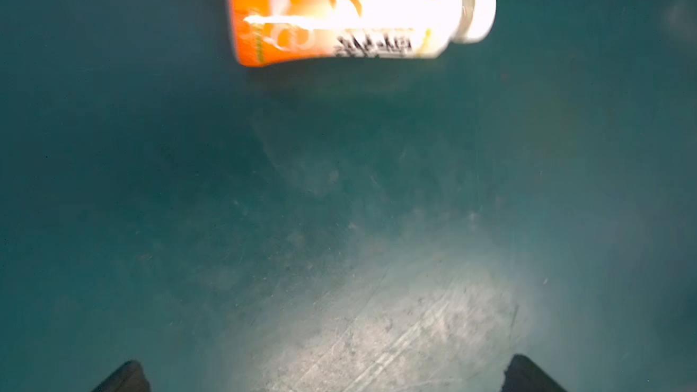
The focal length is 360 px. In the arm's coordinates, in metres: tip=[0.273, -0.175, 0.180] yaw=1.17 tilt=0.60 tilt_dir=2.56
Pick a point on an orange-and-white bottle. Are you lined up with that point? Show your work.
Orange-and-white bottle: pixel (392, 10)
Going straight down, the gripper lands at: (291, 270)
Offset right in the image ≈ 0.060 m
Offset up in the image ≈ 0.157 m
Image right, in the arm's axes = (cos(yaw), sin(yaw)) = (cos(1.17), sin(1.17)) = (0.390, 0.921)
Image up, in the arm's axes = (-sin(yaw), cos(yaw)) = (-0.921, 0.390)
Move = offset right × image right + offset up × image up = 0.060 × (0.390, 0.921) + 0.157 × (-0.921, 0.390) = (-0.121, 0.116) m
Goal = tip + move = (0.273, -0.175) + (-0.121, 0.116) = (0.152, -0.059) m
Length of the move = √((-0.121)² + 0.116²) = 0.168 m
Lined up (within 0.02 m)? 0.168 ≥ 0.02, so no
